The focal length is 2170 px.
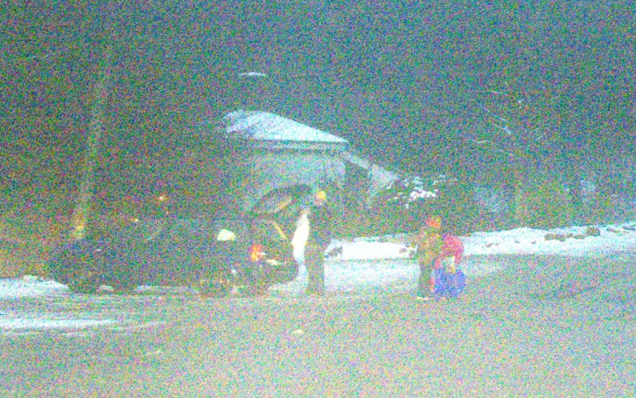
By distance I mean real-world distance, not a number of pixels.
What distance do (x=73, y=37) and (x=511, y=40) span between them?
31.2 m

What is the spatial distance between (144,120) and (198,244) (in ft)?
22.2

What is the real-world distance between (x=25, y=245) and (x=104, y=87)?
15.6 ft

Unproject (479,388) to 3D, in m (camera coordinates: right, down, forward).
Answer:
(1.37, 1.60, 18.35)

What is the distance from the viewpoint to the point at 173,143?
42723 millimetres

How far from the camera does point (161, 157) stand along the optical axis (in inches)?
1640

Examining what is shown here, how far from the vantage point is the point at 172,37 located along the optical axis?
137 feet

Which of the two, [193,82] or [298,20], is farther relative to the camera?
[193,82]

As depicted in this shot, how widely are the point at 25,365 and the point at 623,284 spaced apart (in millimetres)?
21105

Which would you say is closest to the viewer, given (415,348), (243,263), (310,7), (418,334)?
(415,348)

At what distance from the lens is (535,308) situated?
3294 cm

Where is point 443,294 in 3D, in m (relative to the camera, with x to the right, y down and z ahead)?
(2.06, 1.56, 35.61)

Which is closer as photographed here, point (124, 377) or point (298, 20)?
point (124, 377)

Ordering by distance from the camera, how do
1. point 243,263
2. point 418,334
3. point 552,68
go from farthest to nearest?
point 552,68, point 243,263, point 418,334

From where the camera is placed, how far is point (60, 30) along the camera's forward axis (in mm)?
43463

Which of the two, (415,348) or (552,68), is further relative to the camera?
(552,68)

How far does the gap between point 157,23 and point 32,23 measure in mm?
3926

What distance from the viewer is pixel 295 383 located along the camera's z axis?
62.0 feet

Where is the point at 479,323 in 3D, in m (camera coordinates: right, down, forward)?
(2.18, 1.66, 29.16)

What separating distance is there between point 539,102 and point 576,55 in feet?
6.12

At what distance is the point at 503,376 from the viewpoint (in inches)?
795

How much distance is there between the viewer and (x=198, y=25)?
152 feet

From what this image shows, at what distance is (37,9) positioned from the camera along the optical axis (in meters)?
43.1
